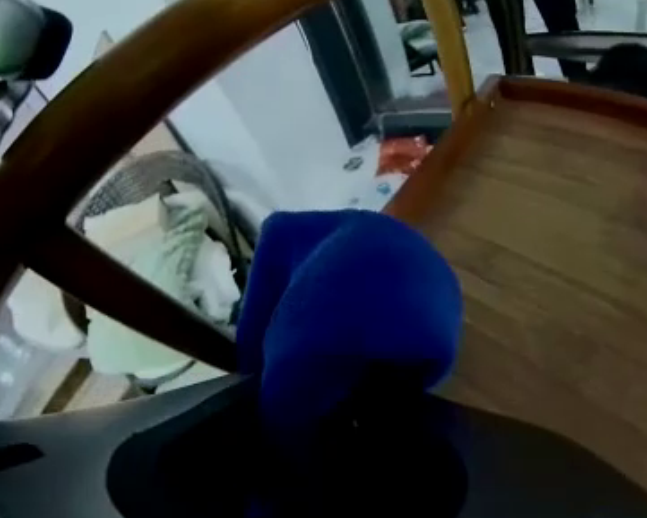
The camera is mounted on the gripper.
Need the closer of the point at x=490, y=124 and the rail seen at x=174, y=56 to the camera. the rail seen at x=174, y=56
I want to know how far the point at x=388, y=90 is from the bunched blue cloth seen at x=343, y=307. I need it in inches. about 33.4 in
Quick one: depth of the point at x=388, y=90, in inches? about 28.7 in
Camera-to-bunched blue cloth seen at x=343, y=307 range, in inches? about 3.3 in
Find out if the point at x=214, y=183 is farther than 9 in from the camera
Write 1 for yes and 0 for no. 1
